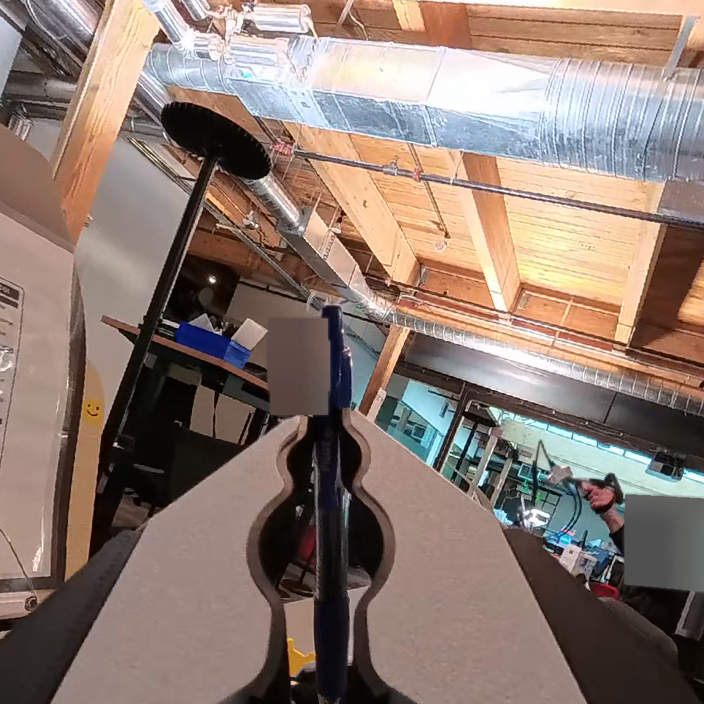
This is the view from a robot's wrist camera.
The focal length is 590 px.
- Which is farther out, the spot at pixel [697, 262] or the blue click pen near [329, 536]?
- the spot at pixel [697, 262]
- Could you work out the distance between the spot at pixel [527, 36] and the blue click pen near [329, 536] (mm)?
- 3944mm
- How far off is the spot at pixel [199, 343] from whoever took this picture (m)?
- 2.704m
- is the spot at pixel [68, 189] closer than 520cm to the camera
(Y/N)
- Y
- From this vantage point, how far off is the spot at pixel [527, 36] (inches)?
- 142.1in
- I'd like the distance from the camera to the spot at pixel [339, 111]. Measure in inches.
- 127.8in
